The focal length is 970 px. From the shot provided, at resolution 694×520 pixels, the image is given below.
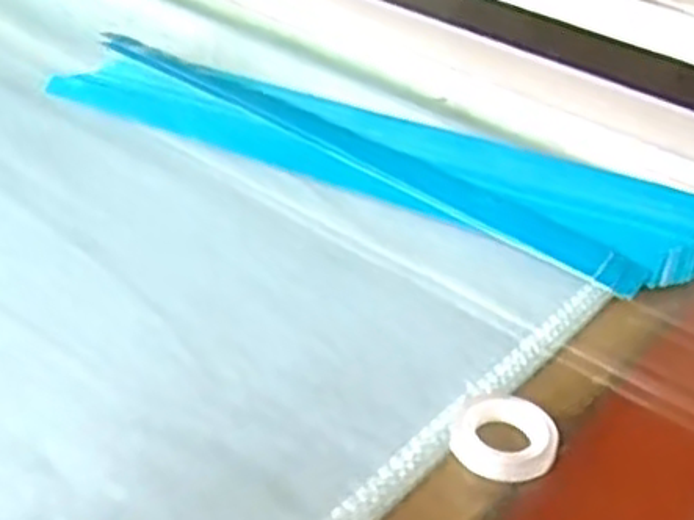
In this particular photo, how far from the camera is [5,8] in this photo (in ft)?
2.46

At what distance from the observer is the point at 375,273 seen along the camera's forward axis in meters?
0.49

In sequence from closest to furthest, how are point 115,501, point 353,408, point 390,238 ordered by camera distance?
point 115,501 → point 353,408 → point 390,238

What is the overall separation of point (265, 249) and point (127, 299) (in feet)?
0.25

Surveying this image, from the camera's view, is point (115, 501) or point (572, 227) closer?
point (115, 501)

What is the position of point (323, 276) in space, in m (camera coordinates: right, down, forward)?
(-0.012, 0.008, 0.489)

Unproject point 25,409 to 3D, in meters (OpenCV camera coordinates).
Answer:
(-0.131, 0.061, 0.400)

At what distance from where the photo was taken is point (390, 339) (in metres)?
0.45

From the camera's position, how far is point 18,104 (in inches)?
23.75

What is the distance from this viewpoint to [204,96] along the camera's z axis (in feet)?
2.04

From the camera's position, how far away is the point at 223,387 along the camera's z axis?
0.42m

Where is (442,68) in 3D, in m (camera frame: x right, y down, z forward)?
(0.072, -0.145, 0.729)

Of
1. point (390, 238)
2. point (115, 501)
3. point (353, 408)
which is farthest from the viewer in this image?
point (390, 238)

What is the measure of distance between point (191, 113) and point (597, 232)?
0.849ft

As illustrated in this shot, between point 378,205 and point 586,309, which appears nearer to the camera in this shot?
point 586,309

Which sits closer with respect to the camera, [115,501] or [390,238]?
[115,501]

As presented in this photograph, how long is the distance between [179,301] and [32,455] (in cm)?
10.8

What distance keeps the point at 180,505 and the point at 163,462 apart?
2.3 cm

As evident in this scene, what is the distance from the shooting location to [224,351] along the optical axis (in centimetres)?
43.6

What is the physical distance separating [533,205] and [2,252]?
28.3 cm

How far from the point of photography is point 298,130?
59.3cm

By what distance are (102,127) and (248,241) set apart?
0.479ft

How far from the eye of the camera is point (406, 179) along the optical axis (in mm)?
560
